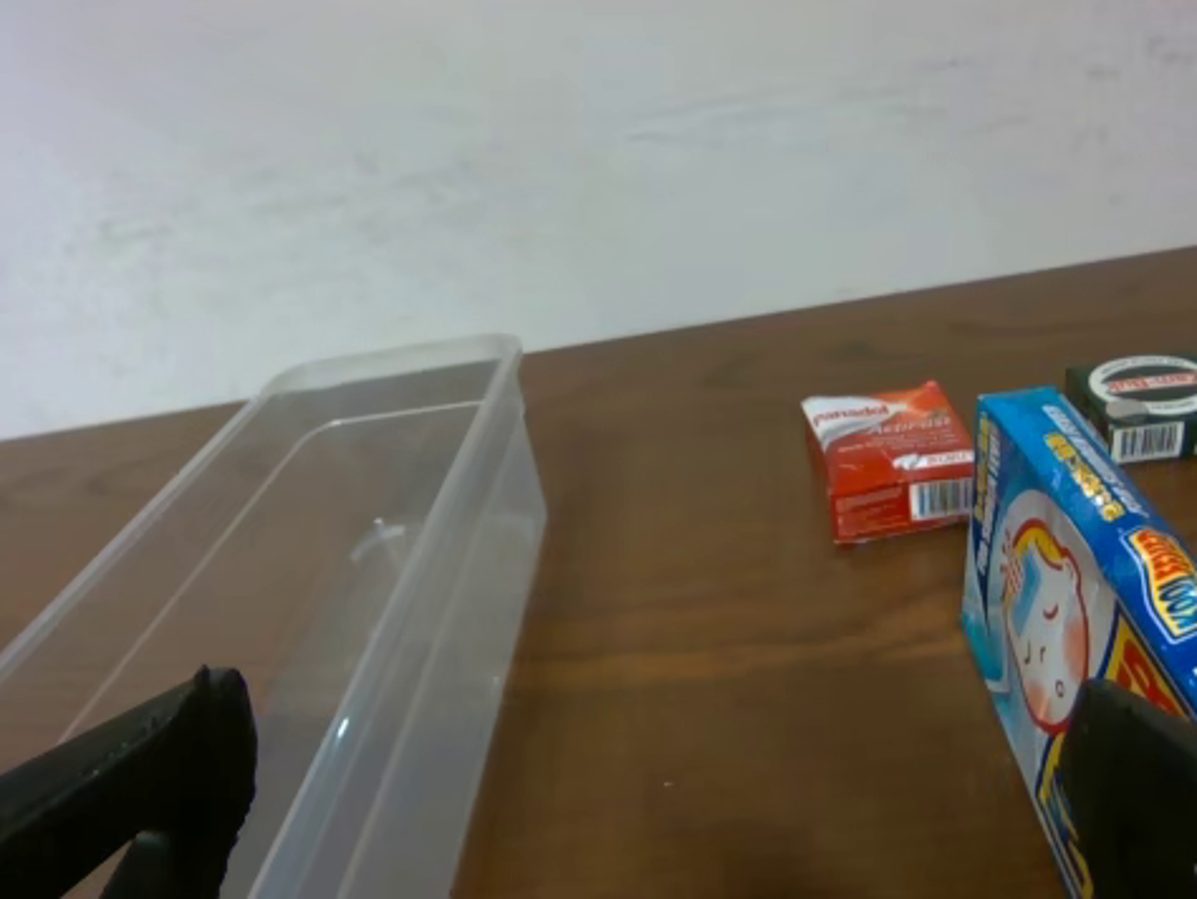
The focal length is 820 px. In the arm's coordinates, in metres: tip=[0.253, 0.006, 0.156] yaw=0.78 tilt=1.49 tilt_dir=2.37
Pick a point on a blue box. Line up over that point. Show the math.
Blue box: at (1145, 660)
Where the gripper would land: below the picture
Gap right in the picture: about 0.092 m
Gap up in the picture: about 0.067 m
Picture right, in the arm's axes = (cos(yaw), sin(yaw)) = (cos(0.78), sin(0.78)) = (0.711, 0.703)
Picture up, in the arm's axes = (-sin(yaw), cos(yaw)) = (-0.703, 0.711)
Move = gap right * picture right + gap up * picture up = 0.092 * (0.711, 0.703) + 0.067 * (-0.703, 0.711) = (0.018, 0.112) m
Goal = tip + move = (0.253, 0.006) + (0.018, 0.112) = (0.271, 0.118) m
Length of the move = sqrt(0.018^2 + 0.112^2) = 0.113 m
Lined up to begin with (within 0.02 m)? 0.113 >= 0.02, so no
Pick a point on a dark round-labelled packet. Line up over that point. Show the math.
Dark round-labelled packet: at (1152, 405)
Where the gripper would land: below the picture
Gap right in the picture: about 0.199 m
Gap up in the picture: about 0.273 m
Picture right, in the arm's axes = (cos(yaw), sin(yaw)) = (cos(0.78), sin(0.78)) = (0.711, 0.703)
Picture up, in the arm's axes = (-sin(yaw), cos(yaw)) = (-0.703, 0.711)
Move = gap right * picture right + gap up * picture up = 0.199 * (0.711, 0.703) + 0.273 * (-0.703, 0.711) = (-0.050, 0.334) m
Goal = tip + move = (0.253, 0.006) + (-0.050, 0.334) = (0.203, 0.340) m
Length of the move = sqrt((-0.050)^2 + 0.334^2) = 0.338 m
Lined up to begin with (within 0.02 m)? 0.338 >= 0.02, so no
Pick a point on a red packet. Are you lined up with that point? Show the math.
Red packet: at (890, 463)
Where the gripper would land: below the picture
Gap right in the picture: about 0.072 m
Gap up in the picture: about 0.245 m
Picture right, in the arm's axes = (cos(yaw), sin(yaw)) = (cos(0.78), sin(0.78)) = (0.711, 0.703)
Picture up, in the arm's axes = (-sin(yaw), cos(yaw)) = (-0.703, 0.711)
Move = gap right * picture right + gap up * picture up = 0.072 * (0.711, 0.703) + 0.245 * (-0.703, 0.711) = (-0.121, 0.225) m
Goal = tip + move = (0.253, 0.006) + (-0.121, 0.225) = (0.132, 0.231) m
Length of the move = sqrt((-0.121)^2 + 0.225^2) = 0.255 m
Lined up (within 0.02 m)? 0.255 >= 0.02, so no
